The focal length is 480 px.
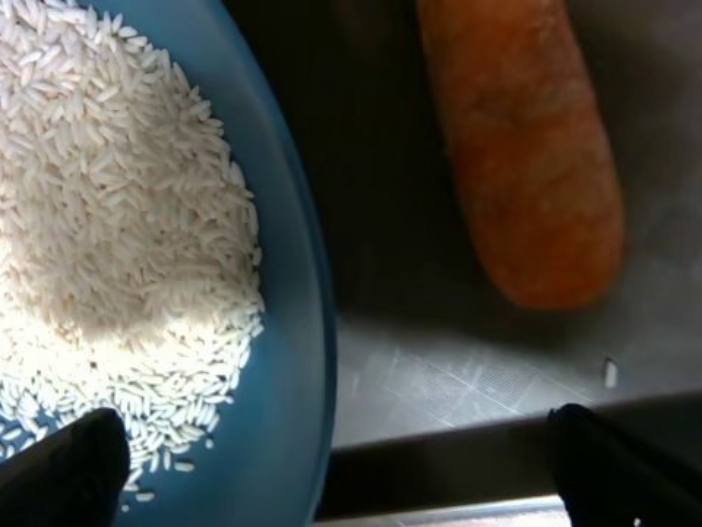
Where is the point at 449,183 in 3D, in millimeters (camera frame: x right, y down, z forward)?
(23, -18, 110)

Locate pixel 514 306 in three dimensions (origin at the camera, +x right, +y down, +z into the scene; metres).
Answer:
(0.039, 0.010, 0.116)

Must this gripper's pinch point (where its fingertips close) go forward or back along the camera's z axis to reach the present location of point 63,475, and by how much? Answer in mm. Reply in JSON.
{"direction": "back", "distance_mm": 22}

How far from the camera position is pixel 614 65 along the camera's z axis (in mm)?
101

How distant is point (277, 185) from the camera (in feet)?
0.347

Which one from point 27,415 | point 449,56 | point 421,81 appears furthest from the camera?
point 27,415

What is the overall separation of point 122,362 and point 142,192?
48 mm

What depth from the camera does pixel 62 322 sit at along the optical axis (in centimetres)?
12.2

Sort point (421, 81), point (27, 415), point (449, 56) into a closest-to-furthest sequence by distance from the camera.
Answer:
point (449, 56) → point (421, 81) → point (27, 415)

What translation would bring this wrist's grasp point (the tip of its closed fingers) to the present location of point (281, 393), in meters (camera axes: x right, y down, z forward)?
(-0.013, -0.002, 0.021)

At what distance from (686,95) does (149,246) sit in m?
0.124

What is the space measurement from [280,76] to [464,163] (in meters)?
0.050

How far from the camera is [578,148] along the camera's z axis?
0.081 meters

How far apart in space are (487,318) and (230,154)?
0.240ft

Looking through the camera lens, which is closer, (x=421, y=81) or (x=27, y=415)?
(x=421, y=81)

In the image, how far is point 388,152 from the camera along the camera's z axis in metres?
0.111

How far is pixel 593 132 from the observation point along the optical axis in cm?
8.3

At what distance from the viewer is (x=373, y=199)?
4.48 inches

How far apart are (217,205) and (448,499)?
0.093 meters

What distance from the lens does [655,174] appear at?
0.105 metres

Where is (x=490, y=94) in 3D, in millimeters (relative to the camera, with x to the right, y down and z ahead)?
(24, -29, 83)

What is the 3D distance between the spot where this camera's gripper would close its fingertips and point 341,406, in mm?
35

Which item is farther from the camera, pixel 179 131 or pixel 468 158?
pixel 179 131

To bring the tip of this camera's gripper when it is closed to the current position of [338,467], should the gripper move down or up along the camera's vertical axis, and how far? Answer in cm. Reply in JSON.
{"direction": "down", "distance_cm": 2.3}

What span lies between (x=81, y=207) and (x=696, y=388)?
6.07 inches

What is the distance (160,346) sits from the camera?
12.4cm

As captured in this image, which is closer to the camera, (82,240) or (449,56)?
(449,56)
